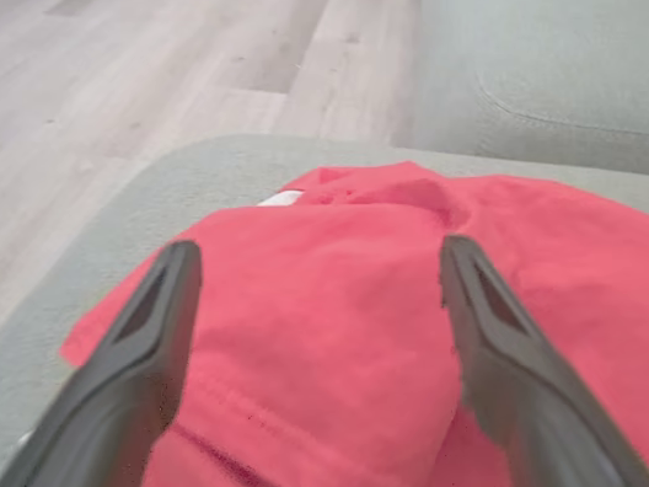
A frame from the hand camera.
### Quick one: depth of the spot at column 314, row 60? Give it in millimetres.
1381 mm.

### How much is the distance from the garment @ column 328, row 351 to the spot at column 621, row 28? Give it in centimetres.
61.1 cm.

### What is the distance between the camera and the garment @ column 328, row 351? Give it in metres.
0.171 m.

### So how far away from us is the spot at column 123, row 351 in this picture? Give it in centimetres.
8.2 cm.

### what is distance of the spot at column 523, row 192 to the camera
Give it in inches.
8.6 in.

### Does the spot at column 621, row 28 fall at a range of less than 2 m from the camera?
Yes.

